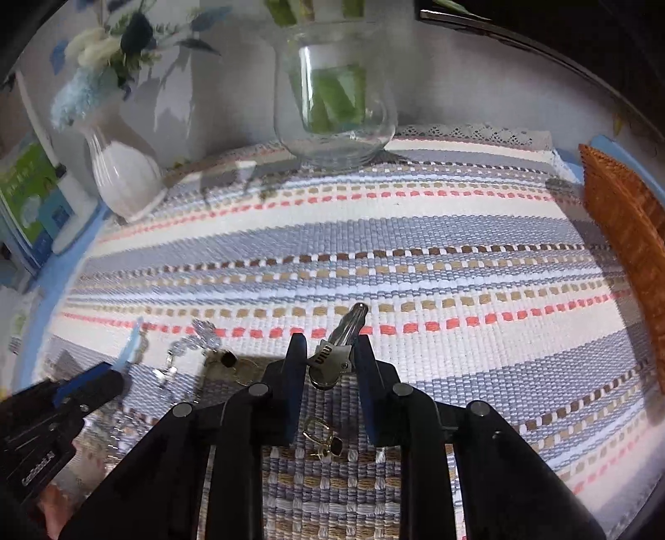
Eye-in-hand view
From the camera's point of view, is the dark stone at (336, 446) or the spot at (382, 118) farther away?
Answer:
the spot at (382, 118)
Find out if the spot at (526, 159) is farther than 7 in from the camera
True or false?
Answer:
true
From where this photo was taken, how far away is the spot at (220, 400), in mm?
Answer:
123 mm
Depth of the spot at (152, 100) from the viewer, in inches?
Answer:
10.1 in
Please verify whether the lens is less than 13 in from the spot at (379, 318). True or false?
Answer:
true
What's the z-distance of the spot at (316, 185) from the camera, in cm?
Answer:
23.2 cm
